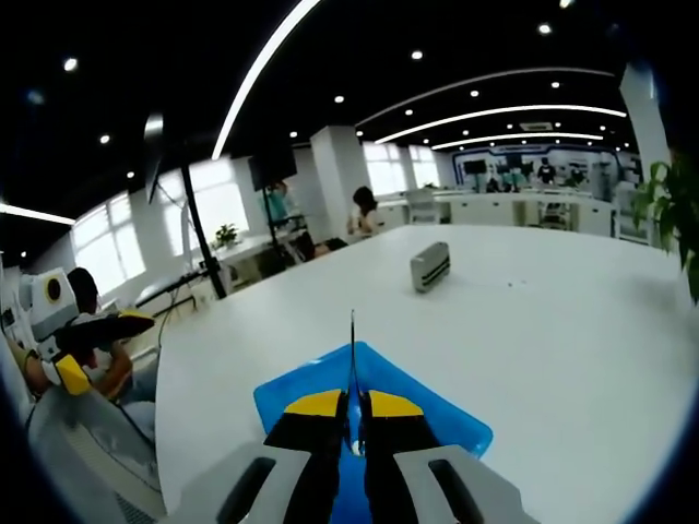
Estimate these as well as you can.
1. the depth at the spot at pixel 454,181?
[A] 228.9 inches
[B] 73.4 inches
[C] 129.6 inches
A
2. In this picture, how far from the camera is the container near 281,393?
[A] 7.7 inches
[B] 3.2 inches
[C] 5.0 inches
A
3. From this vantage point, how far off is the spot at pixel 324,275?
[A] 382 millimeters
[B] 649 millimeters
B
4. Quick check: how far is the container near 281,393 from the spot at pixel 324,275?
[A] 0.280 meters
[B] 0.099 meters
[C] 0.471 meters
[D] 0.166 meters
C
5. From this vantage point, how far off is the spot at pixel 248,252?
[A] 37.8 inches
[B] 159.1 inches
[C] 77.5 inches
C
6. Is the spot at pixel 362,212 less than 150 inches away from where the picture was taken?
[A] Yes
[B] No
A
